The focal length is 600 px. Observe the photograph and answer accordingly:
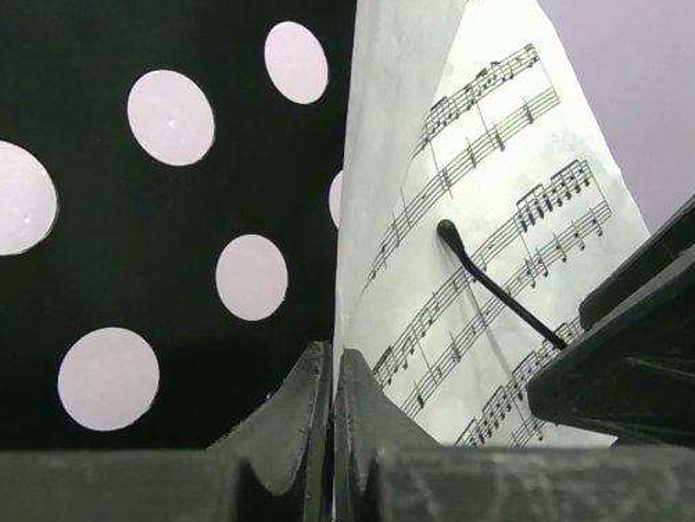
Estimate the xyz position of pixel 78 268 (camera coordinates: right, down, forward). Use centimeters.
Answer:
(-5.3, 0.2, 11.7)

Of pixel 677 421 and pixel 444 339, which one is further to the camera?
pixel 444 339

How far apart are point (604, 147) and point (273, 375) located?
182 millimetres

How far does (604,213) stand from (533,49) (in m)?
0.07

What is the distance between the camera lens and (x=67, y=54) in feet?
0.39

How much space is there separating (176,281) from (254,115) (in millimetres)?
46

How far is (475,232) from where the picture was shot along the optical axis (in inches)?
8.56

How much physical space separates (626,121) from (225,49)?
531 millimetres

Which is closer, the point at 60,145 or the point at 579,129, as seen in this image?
the point at 60,145

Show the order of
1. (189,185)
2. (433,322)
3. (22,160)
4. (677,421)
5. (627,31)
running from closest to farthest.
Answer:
(22,160) < (189,185) < (677,421) < (433,322) < (627,31)

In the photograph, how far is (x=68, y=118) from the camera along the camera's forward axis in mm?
117

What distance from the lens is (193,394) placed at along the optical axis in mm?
133

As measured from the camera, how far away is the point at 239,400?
5.57 inches

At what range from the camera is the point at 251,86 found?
147mm

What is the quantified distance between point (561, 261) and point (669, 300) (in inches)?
3.71

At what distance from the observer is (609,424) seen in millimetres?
169

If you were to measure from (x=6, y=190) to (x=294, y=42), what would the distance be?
82 mm

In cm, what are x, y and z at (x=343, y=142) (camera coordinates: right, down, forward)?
(-0.1, -3.3, 16.9)

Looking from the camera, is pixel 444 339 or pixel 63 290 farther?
pixel 444 339

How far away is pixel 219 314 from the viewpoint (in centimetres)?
13.9

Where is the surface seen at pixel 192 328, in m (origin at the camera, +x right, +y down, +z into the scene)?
(-0.035, 0.015, 0.133)

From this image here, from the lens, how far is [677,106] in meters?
0.54

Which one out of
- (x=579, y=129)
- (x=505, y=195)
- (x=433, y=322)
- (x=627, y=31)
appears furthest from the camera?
(x=627, y=31)
